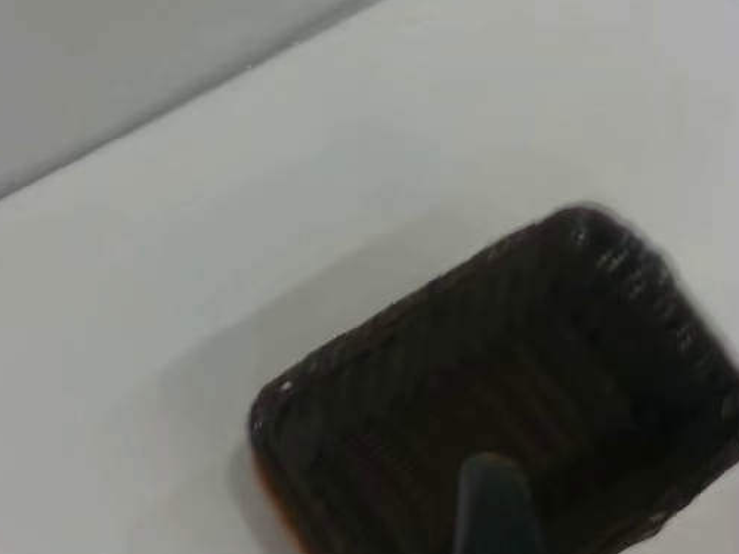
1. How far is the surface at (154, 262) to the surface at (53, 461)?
0.175 m
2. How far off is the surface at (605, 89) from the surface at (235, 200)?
0.364 m
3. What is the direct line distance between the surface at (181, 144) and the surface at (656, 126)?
0.432 m
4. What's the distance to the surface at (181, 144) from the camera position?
0.780 m
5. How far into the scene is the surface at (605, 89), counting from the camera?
0.862 m
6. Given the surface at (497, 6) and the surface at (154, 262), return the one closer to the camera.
the surface at (154, 262)
